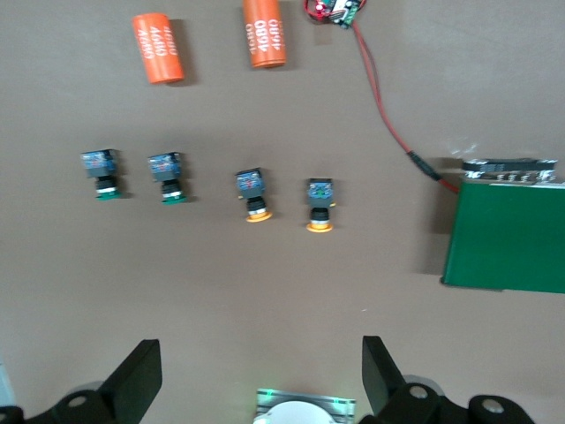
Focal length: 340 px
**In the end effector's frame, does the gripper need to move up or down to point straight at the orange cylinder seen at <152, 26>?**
Move up.

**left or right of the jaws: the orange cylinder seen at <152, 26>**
Left, no doubt.

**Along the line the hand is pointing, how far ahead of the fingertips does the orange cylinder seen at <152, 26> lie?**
It's 11.8in.

